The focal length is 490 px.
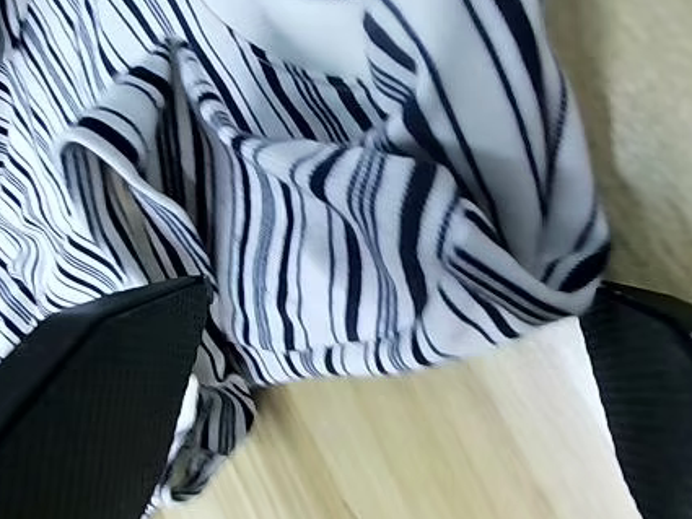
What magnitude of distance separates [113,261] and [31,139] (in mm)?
110

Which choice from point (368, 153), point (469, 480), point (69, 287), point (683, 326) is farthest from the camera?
point (69, 287)

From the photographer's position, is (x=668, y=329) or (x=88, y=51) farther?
(x=88, y=51)

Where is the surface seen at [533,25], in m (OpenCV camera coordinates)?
(0.028, -0.035, 0.072)

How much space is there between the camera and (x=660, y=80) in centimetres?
7.6

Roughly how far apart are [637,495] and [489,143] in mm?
61

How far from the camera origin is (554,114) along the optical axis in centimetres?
7.7

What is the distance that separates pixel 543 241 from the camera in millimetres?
82

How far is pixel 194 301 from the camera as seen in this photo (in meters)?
0.094

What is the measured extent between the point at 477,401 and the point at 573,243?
50 mm

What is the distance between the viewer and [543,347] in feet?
0.317

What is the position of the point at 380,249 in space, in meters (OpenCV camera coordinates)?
(0.006, -0.002, 0.087)

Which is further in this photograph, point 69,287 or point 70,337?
point 69,287

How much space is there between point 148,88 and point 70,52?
71mm

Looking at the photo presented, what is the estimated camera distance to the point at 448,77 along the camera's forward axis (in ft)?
0.256

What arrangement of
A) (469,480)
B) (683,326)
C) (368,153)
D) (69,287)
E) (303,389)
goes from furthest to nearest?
(69,287) → (303,389) → (469,480) → (368,153) → (683,326)

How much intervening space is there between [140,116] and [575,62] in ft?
0.356

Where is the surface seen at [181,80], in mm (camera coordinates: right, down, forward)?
(-46, -50, 147)

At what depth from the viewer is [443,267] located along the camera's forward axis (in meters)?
0.080

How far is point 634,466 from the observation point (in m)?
0.073

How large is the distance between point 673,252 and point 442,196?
0.042 metres

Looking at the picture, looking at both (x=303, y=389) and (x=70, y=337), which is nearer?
(x=70, y=337)

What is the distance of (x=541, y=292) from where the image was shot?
0.257 feet
